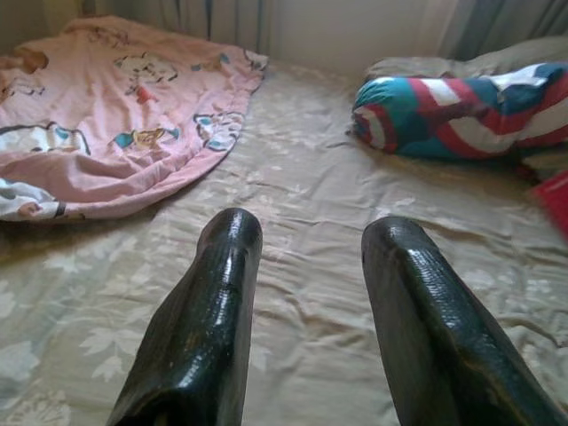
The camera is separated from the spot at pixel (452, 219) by 772 mm.
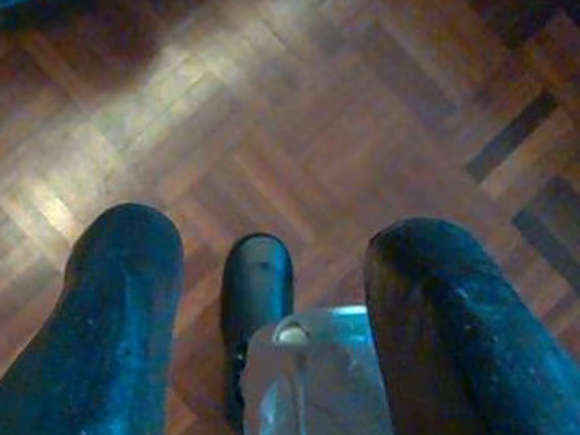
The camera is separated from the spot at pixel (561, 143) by 707 mm.
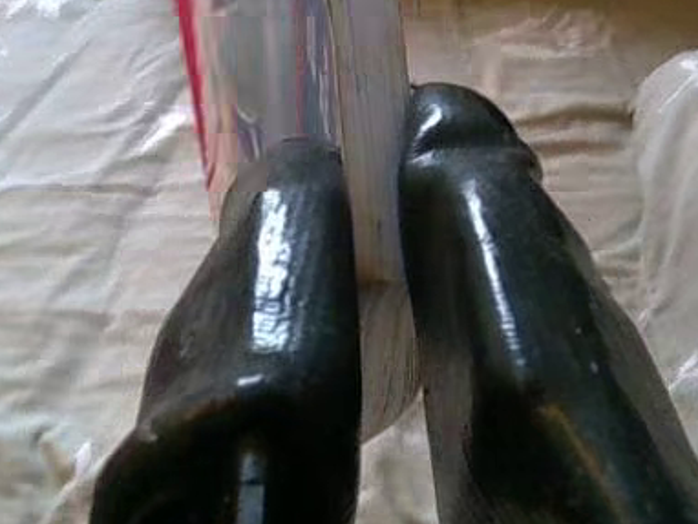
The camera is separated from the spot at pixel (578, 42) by 689 mm.
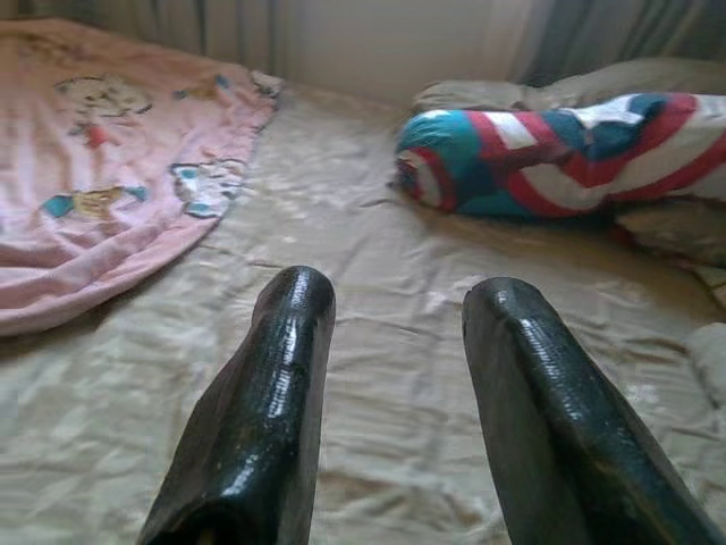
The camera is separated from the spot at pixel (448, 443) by 506 mm.
